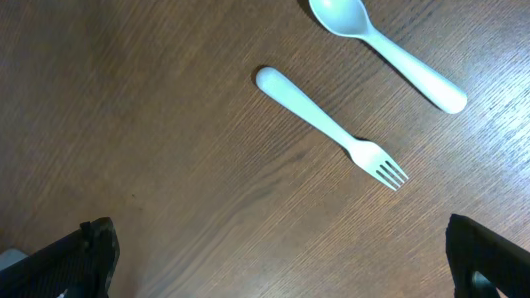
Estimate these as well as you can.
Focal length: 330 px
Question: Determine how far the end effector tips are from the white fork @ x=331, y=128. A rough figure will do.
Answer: 8 in.

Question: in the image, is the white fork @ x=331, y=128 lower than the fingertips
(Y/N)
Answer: N.

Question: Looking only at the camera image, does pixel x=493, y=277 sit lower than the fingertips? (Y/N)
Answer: Y.

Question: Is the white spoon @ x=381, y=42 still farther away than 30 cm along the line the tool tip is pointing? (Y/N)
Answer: N.

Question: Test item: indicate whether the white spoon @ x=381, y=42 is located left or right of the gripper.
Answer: Right.

